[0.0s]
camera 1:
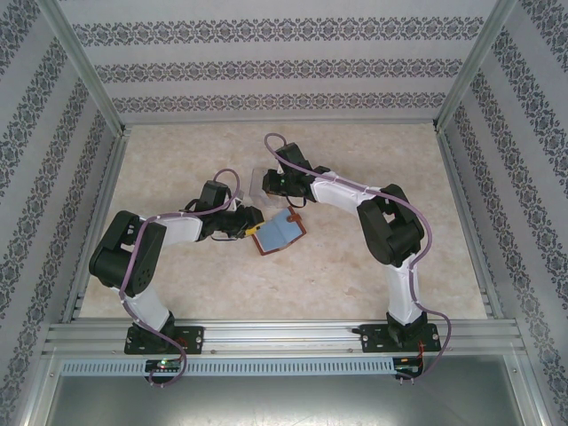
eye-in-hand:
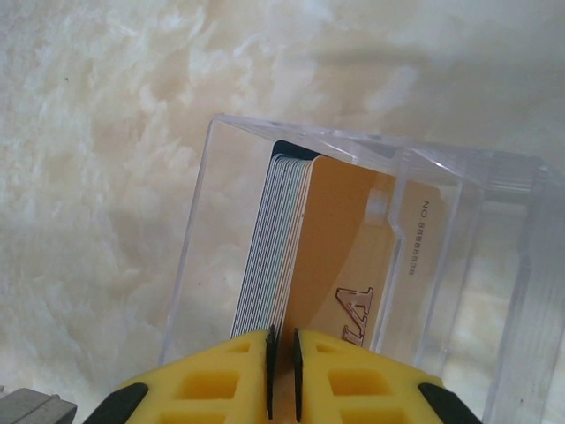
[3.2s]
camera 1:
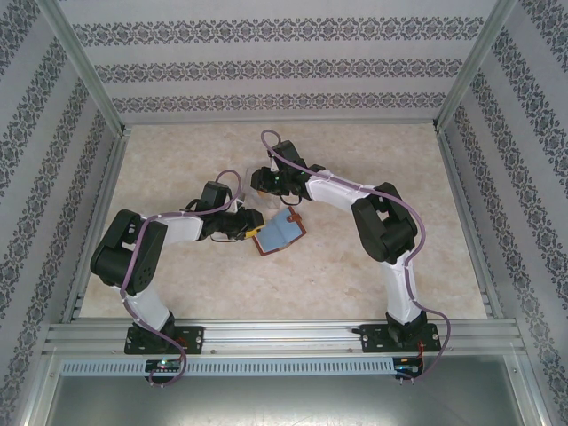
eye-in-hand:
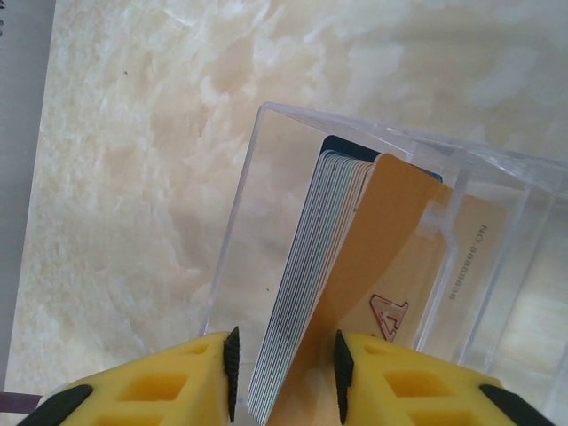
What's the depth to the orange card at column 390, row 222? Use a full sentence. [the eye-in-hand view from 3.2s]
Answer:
The orange card at column 390, row 222 sits 8.6 cm from the camera.
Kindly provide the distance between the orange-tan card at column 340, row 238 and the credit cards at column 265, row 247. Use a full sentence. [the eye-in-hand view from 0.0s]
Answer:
Between the orange-tan card at column 340, row 238 and the credit cards at column 265, row 247, the distance is 2.0 cm.
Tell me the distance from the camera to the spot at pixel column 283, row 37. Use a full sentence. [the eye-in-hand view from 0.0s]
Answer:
Measured from the camera, the spot at pixel column 283, row 37 is 18.8 cm away.
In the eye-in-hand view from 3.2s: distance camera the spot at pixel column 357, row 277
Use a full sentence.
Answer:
Judging by eye, the spot at pixel column 357, row 277 is 8.6 cm from the camera.
